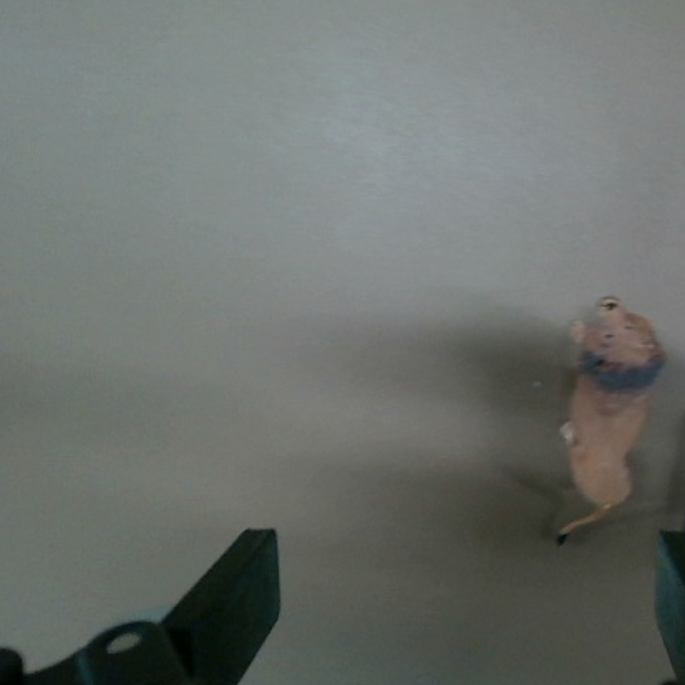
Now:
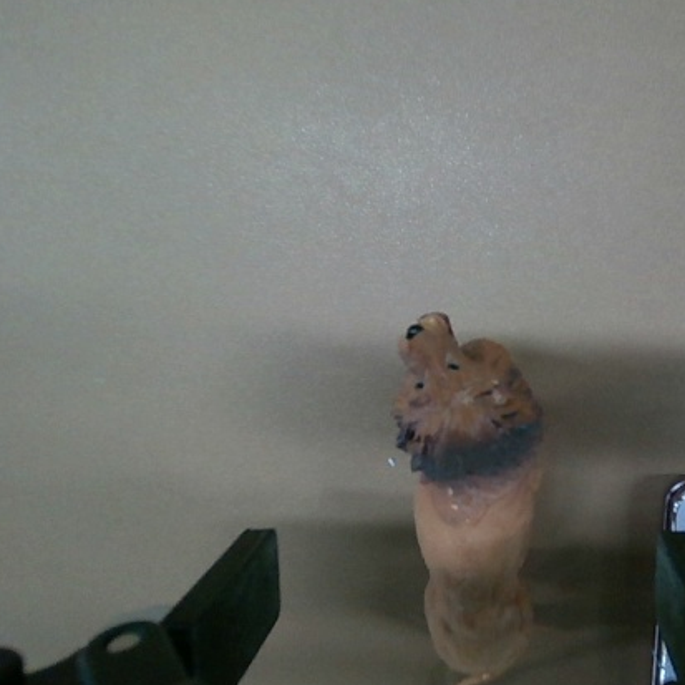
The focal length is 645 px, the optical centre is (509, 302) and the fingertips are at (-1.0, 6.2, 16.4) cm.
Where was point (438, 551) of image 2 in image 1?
[590, 431]
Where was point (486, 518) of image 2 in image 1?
[624, 413]
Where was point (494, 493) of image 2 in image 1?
[636, 398]
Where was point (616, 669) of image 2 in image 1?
[662, 527]
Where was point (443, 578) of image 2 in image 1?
[592, 447]
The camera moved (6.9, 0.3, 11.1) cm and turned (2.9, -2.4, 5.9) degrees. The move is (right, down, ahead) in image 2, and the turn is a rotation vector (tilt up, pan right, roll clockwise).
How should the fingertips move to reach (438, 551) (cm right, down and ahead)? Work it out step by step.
In image 1: (590, 431)
Lens distortion: small
With the camera's turn undone = (590, 431) rotated by (-2.9, 2.4, -5.9) degrees = (633, 456)
Disparity in x = 633 − 438 = 195 px
Pixels from centre = 633 − 509 = 124 px
Depth = (focal length × move right − pixels from centre × move ahead) ÷ disparity = (645 × 6.9 − 124 × 11.1) ÷ 195 = (4450.5 − 1376.4) ÷ 195 = 3074.1 ÷ 195 = 15.8 cm
Right of the camera = (x − centre x) × depth ÷ focal length = (438 − 509) × 15.8 ÷ 645 = -1.7 cm
Down from the camera = (y − centre y) × depth ÷ focal length = (551 − 302) × 15.8 ÷ 645 = 6.1 cm
Offset = (right, down, depth) − fingertips = (-1.7, 6.1, 15.8) − (-1.0, 6.2, 16.4) = (-0.7, -0.1, -0.6) cm
Between the fingers? yes
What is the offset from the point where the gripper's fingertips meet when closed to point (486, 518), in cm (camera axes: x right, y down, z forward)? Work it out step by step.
In image 1: (624, 413)
Lens distortion: small
With the camera's turn undone = (624, 413) rotated by (-2.9, 2.4, -5.9) degrees = (666, 434)
Disparity in x = 666 − 486 = 180 px
Pixels from centre = 666 − 509 = 157 px
Depth = (focal length × move right − pixels from centre × move ahead) ÷ disparity = (645 × 6.9 − 157 × 11.1) ÷ 180 = (4450.5 − 1742.7) ÷ 180 = 2707.8 ÷ 180 = 15.0 cm
Right of the camera = (x − centre x) × depth ÷ focal length = (486 − 509) × 15.0 ÷ 645 = -0.5 cm
Down from the camera = (y − centre y) × depth ÷ focal length = (518 − 302) × 15.0 ÷ 645 = 5.0 cm
Offset = (right, down, depth) − fingertips = (-0.5, 5.0, 15.0) − (-1.0, 6.2, 16.4) = (0.5, -1.2, -1.4) cm
Between the fingers? maybe
